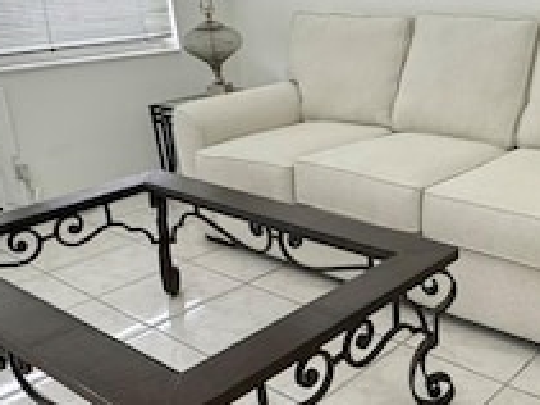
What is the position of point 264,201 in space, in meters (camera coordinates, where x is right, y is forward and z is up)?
(0.01, 1.89, 0.00)

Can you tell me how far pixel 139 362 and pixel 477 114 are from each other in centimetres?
157

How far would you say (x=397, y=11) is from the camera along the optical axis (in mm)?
2862

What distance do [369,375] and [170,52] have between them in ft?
7.52

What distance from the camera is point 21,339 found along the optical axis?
1.32 meters

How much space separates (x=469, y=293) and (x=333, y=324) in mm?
772

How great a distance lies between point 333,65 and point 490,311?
4.62 ft

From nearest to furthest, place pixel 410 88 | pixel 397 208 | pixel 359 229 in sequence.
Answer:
1. pixel 359 229
2. pixel 397 208
3. pixel 410 88

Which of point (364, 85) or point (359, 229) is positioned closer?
point (359, 229)

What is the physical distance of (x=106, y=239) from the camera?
3.05 metres

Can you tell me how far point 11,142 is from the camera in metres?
3.22

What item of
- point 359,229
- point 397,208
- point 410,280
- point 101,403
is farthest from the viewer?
point 397,208

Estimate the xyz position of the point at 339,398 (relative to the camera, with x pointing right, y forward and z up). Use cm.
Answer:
(19, 173, -51)

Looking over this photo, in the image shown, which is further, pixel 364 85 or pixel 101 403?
pixel 364 85

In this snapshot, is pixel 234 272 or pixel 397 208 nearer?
pixel 397 208

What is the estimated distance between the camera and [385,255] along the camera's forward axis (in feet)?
4.85

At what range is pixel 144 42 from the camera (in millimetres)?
3549

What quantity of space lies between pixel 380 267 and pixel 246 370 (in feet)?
1.37

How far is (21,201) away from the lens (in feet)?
10.8

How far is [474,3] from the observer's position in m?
2.54

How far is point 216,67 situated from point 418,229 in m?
1.59

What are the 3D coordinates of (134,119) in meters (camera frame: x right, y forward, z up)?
(-0.61, 3.55, 0.41)

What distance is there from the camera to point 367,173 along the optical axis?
6.77ft
